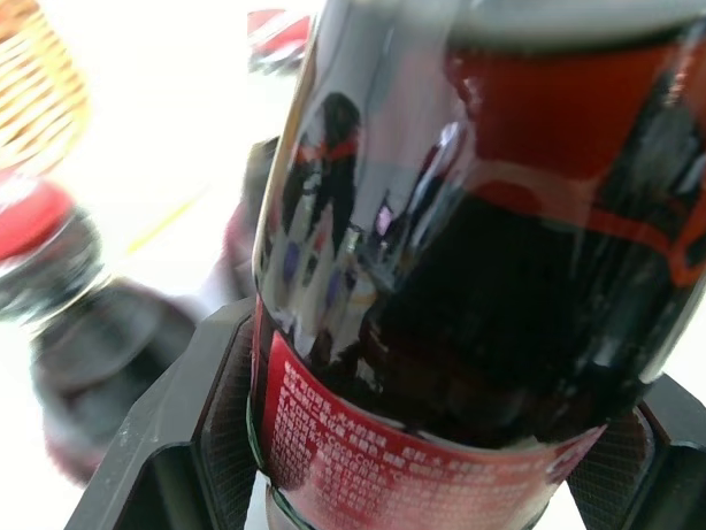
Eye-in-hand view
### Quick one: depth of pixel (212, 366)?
About 68 millimeters from the camera.

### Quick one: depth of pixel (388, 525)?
About 61 millimeters from the camera.

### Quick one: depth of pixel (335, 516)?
About 64 millimeters from the camera.

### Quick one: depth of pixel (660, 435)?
About 60 millimeters from the camera.

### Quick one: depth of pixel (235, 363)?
About 70 millimeters from the camera.

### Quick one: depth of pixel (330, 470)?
About 59 millimeters from the camera.

